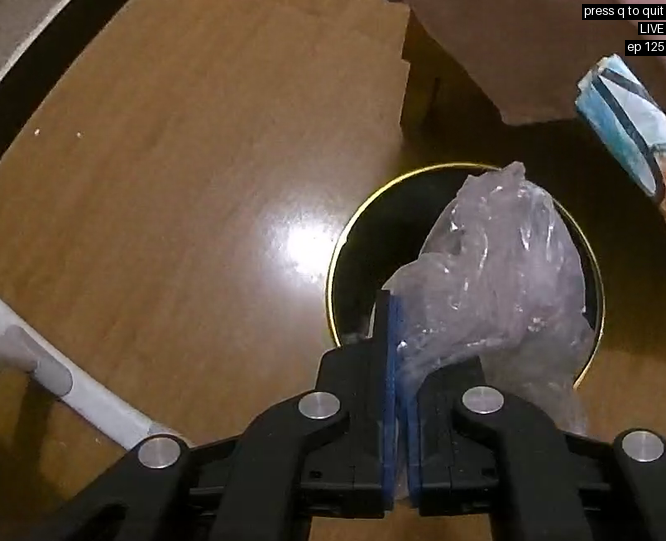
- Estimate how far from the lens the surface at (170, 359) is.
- About 0.625 m
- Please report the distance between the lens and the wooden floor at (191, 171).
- About 0.692 m
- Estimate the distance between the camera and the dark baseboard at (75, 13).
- About 0.686 m
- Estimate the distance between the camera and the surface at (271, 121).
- About 0.714 m
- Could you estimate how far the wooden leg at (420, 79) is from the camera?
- About 0.600 m
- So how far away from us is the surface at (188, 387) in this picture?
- About 0.616 m
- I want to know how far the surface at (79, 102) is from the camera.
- About 0.721 m
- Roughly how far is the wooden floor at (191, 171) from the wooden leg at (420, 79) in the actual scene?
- About 0.340 m
